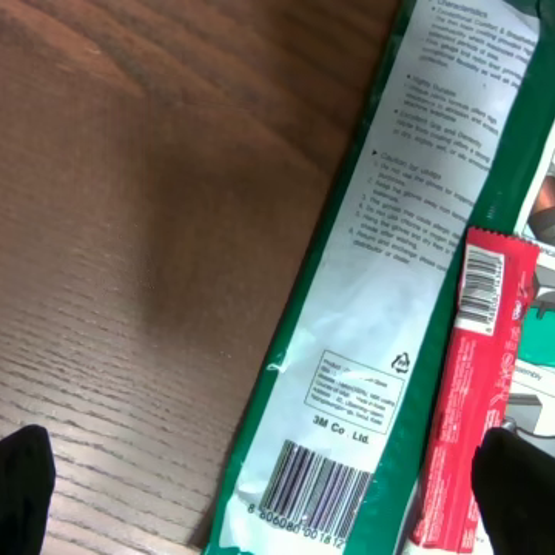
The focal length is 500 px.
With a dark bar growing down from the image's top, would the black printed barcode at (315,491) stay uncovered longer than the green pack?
Yes
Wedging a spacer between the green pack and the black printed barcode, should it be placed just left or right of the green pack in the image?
Left
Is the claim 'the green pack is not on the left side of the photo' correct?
Yes
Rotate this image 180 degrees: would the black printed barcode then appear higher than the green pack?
Yes
